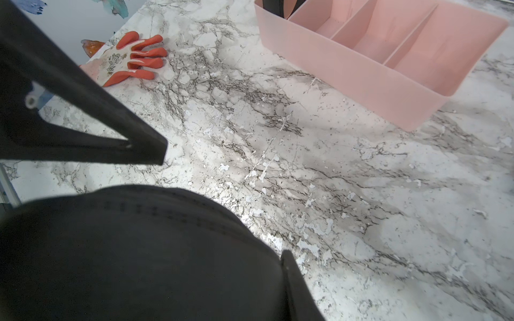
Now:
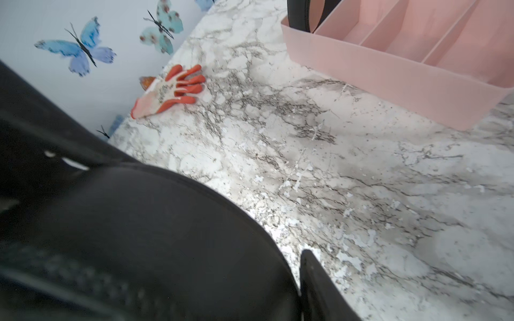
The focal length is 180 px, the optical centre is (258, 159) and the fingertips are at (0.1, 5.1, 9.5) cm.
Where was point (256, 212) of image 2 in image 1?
[220, 202]
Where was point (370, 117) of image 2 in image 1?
[334, 112]
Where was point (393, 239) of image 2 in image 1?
[347, 227]
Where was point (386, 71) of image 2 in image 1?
[352, 68]
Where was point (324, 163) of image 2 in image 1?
[290, 154]
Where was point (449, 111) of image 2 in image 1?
[400, 113]
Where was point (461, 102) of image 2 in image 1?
[410, 106]
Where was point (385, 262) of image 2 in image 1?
[340, 248]
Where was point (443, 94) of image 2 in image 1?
[397, 97]
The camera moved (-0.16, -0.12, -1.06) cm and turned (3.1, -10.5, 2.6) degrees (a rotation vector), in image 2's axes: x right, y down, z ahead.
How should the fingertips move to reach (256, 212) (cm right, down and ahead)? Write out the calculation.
Match in image 1: (220, 202)
Lens distortion: small
Corrected for the turn = (220, 202) rotated by (-3.1, 10.5, -2.6) degrees = (255, 212)
Shift in x = 255 - 256 = -1 px, too small to triangulate
Estimated depth ≈ 27.3 cm
Right of the camera ≈ -0.2 cm
Down from the camera ≈ 7.5 cm
Offset = (right, down, depth) - fingertips = (-0.2, 7.5, 27.3) - (0.1, 5.1, 9.5) = (-0.3, 2.4, 17.8) cm
Between the fingers? no
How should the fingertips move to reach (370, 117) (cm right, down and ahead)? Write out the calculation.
Match in image 1: (334, 112)
Lens distortion: small
Corrected for the turn = (334, 112) rotated by (-3.1, 10.5, -2.6) degrees = (373, 114)
Shift in x = 373 - 370 = 3 px, too small to triangulate
Estimated depth ≈ 25.9 cm
Right of the camera ≈ 16.1 cm
Down from the camera ≈ -5.6 cm
Offset = (right, down, depth) - fingertips = (16.1, -5.6, 25.9) - (0.1, 5.1, 9.5) = (16.0, -10.7, 16.4) cm
Between the fingers? no
